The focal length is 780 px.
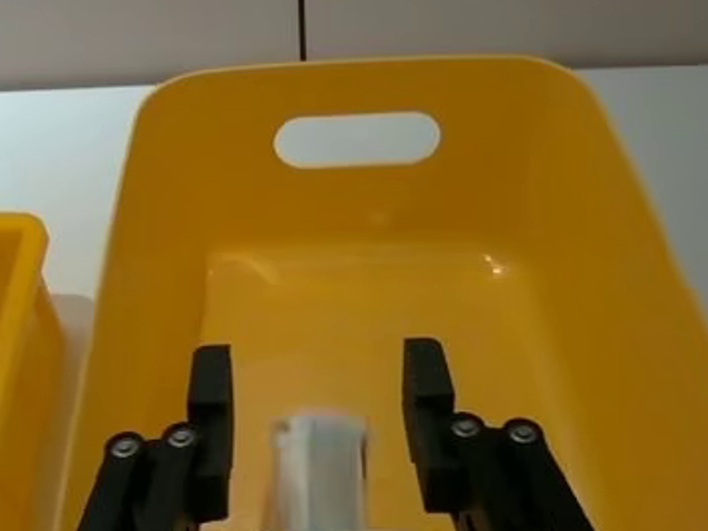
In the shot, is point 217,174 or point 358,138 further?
point 358,138

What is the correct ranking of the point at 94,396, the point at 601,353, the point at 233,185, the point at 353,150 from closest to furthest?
the point at 94,396, the point at 601,353, the point at 233,185, the point at 353,150

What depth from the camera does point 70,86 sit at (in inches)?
21.20

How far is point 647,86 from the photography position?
0.553 m

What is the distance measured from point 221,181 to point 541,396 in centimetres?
19.0

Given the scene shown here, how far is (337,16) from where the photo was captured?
511mm

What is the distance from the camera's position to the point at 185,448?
146 millimetres

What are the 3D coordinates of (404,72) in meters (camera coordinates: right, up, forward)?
(0.023, 0.088, 0.359)

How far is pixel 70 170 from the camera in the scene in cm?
48.0

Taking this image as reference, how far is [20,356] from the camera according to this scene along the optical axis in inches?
12.27

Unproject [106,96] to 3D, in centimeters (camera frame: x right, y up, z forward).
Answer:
(-17.1, 11.7, 52.5)

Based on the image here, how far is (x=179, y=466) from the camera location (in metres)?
0.143

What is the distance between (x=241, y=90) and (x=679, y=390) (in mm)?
219

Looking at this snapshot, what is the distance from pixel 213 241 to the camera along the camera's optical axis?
0.422 m

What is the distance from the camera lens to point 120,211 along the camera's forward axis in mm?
289

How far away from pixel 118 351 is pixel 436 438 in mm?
157

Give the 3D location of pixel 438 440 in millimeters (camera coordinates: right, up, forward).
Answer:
(16, -35, 158)

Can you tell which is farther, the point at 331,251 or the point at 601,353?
the point at 331,251

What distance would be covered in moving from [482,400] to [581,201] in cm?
10.5

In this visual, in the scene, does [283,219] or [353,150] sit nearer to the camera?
[283,219]

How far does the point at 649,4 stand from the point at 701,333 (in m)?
0.317

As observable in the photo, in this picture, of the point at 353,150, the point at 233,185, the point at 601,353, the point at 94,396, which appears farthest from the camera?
the point at 353,150

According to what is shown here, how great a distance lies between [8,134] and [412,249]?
0.277m
